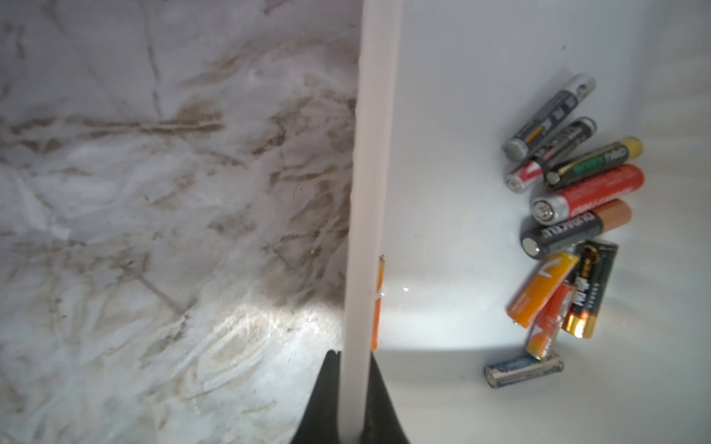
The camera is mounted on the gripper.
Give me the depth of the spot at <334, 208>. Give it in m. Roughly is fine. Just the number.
0.12
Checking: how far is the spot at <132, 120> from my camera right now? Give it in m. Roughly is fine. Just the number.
0.10
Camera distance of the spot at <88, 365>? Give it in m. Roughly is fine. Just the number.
0.12
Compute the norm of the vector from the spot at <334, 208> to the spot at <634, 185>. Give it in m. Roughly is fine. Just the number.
0.15
